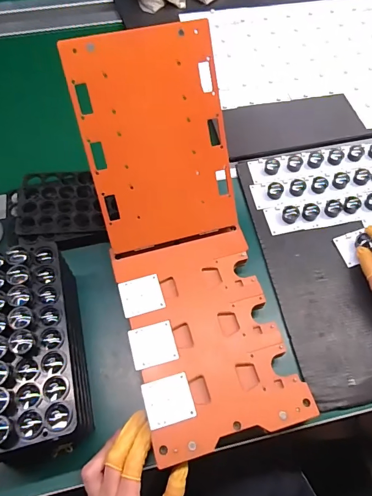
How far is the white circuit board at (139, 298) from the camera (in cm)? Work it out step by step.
Edges: (121, 302), (161, 291)
Real size ≈ 4.9 cm
Size in the image = √((161 - 121)² + (302 - 291)²) = 41 px
Focal length ≈ 370 px
Distance from the camera = focal length · real size / size in the image = 370 · 4.9 / 41 = 44.2 cm
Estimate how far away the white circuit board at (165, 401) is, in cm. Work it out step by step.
Edges: (145, 409), (192, 395)
Real size ≈ 5.0 cm
Size in the image = √((192 - 145)² + (409 - 395)²) = 49 px
Distance from the camera = focal length · real size / size in the image = 370 · 5.0 / 49 = 37.8 cm
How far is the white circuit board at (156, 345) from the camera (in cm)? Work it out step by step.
Edges: (131, 352), (174, 340)
Real size ≈ 5.0 cm
Size in the image = √((174 - 131)² + (352 - 340)²) = 45 px
Distance from the camera = focal length · real size / size in the image = 370 · 5.0 / 45 = 41.1 cm
